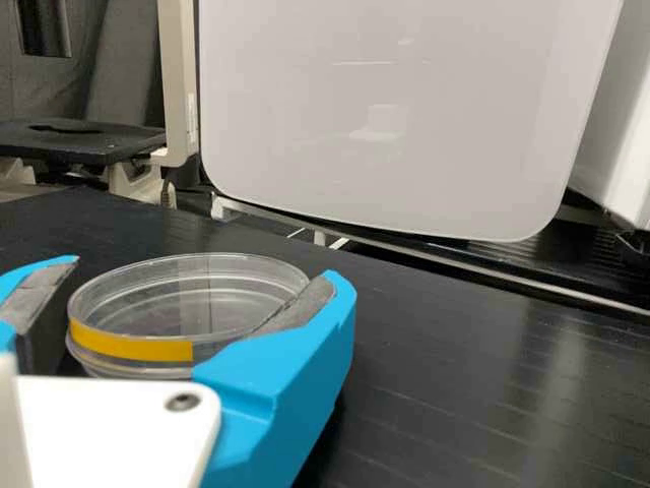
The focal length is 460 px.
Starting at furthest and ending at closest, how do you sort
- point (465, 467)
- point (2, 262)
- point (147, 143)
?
point (147, 143)
point (2, 262)
point (465, 467)

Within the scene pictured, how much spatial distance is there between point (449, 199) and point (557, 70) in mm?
103

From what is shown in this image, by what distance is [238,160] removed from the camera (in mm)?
383

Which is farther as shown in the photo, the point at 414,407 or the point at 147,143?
the point at 147,143

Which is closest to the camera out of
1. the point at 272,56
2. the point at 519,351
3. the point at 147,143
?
the point at 519,351

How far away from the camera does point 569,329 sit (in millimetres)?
233

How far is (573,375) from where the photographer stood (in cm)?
19.9

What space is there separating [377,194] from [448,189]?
0.053 meters

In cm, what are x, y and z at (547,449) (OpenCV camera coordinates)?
(7.8, 7.2, 16.0)

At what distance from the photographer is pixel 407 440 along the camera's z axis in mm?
160

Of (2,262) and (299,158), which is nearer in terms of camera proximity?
(2,262)

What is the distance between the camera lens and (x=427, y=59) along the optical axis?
30.4cm

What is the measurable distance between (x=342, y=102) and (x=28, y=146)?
0.472 m

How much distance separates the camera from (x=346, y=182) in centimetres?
35.5

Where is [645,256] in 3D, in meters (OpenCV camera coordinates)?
(0.188, 0.008, 0.269)

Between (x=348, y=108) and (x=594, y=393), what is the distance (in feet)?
0.773

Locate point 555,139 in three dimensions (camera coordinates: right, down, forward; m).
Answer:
(0.147, -0.066, 0.295)

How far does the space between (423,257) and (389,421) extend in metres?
0.192

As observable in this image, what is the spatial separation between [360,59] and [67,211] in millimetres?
248

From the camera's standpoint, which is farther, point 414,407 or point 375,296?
point 375,296

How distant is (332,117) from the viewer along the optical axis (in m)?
0.341

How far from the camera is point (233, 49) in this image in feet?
1.145

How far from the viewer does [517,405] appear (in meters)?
0.180
